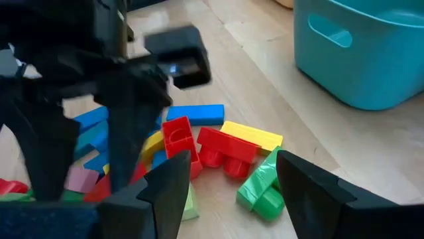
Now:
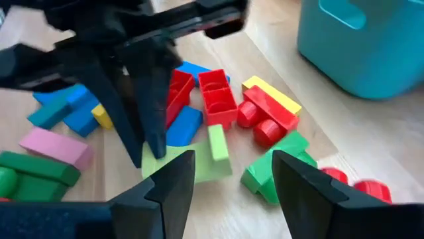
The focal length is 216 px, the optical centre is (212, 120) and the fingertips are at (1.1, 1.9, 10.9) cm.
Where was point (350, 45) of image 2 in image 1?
[343, 62]
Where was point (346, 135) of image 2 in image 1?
[348, 149]
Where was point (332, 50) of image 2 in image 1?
[327, 66]
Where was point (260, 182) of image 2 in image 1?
[252, 201]
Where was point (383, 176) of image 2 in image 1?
[386, 189]
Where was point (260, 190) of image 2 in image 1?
[254, 208]
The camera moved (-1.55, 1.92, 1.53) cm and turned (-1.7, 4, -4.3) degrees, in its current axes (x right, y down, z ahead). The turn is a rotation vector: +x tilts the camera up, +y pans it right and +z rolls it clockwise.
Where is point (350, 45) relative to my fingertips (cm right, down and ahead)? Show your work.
In image 1: (343, 62)
Lens distortion: small
With the camera's turn undone = (343, 62) rotated by (1.7, -4, 4.3) degrees = (328, 67)
Disparity in x = 328 − 350 = -22 px
Pixels from centre = 328 − 212 = 116 px
Depth = (focal length × move right − pixels from centre × move ahead) ÷ disparity = (216 × (-1.55) − 116 × 1.53) ÷ (-22) = (-334.8 − 177.48) ÷ (-22) = -512.28 ÷ (-22) = 23.3 cm
Right of the camera ≈ 15.1 cm
Down from the camera ≈ -8.2 cm
From the fingertips = (right, down, depth) − fingertips = (15.1, -8.2, 23.3) − (1.1, 1.9, 10.9) = (14.0, -10.1, 12.4) cm
Is that point where the fingertips would close? no
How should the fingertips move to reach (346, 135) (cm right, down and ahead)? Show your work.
In image 1: (348, 149)
Lens distortion: small
With the camera's turn undone = (348, 149) rotated by (1.7, -4, 4.3) degrees = (325, 151)
Disparity in x = 325 − 346 = -21 px
Pixels from centre = 325 − 212 = 113 px
Depth = (focal length × move right − pixels from centre × move ahead) ÷ disparity = (216 × (-1.55) − 113 × 1.53) ÷ (-21) = (-334.8 − 172.89) ÷ (-21) = -507.69 ÷ (-21) = 24.2 cm
Right of the camera ≈ 15.2 cm
Down from the camera ≈ 1.6 cm
From the fingertips = (right, down, depth) − fingertips = (15.2, 1.6, 24.2) − (1.1, 1.9, 10.9) = (14.1, -0.3, 13.3) cm
Is that point where the fingertips would close? no
